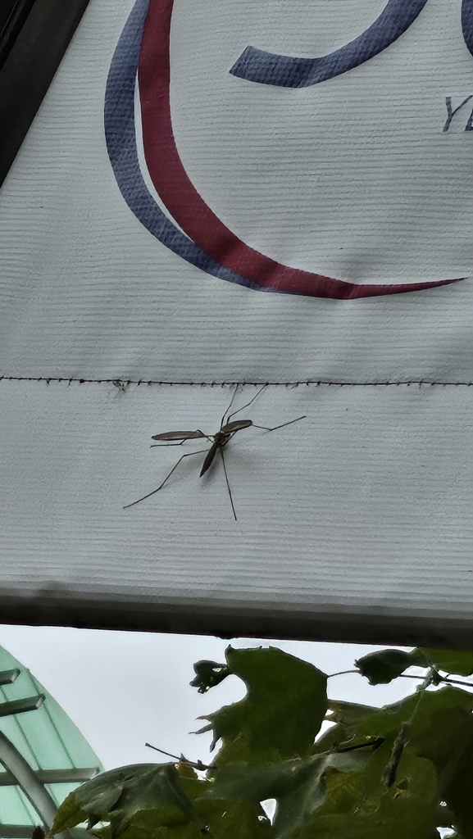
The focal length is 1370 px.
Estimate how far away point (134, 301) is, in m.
1.052
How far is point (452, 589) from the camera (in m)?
0.879
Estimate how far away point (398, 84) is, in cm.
104.1
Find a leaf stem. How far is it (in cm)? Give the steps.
Pixel: (181, 759)
Edge pixels: (144, 744), (214, 768)
Apparent size = sqrt((214 - 144)^2 + (768 - 744)^2) = 74 px
Actual size: about 5.0 cm
Depth = focal length * actual size / apparent size = 1370 * 5.0 / 74 = 92.6 cm
